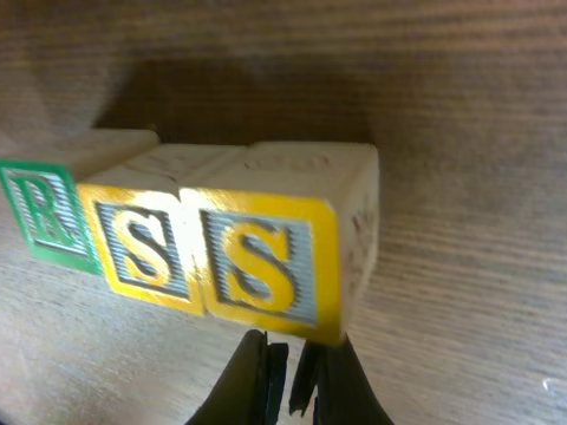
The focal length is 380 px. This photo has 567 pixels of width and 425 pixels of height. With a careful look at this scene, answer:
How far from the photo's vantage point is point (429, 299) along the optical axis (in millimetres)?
95

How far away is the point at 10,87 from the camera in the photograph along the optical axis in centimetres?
12.7

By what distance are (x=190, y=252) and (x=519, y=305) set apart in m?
0.073

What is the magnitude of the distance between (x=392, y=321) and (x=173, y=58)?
0.089 meters

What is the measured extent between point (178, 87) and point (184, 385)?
4.94 inches

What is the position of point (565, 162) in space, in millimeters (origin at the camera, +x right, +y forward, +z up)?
(51, 71, 9)

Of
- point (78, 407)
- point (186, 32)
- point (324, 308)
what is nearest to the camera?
point (324, 308)

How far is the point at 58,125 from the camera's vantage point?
125 millimetres

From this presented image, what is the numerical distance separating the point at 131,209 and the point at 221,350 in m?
0.080

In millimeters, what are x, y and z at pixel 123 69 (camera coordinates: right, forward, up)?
(-44, 103, 40)

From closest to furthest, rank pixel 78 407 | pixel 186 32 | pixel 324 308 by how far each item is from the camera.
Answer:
pixel 324 308
pixel 186 32
pixel 78 407

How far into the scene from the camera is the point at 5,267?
0.616ft

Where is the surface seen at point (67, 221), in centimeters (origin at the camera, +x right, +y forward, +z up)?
(-5.3, 9.2, -0.2)

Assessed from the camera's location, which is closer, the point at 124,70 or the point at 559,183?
the point at 559,183

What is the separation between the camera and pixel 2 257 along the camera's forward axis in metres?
0.184

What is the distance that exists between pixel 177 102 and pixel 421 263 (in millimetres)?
74

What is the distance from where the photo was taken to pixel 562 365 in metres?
0.089

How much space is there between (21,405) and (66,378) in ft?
0.336

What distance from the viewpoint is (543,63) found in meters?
0.066

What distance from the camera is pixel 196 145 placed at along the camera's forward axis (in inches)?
4.02

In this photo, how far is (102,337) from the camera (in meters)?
0.176

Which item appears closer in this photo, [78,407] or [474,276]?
[474,276]

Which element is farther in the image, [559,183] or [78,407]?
[78,407]
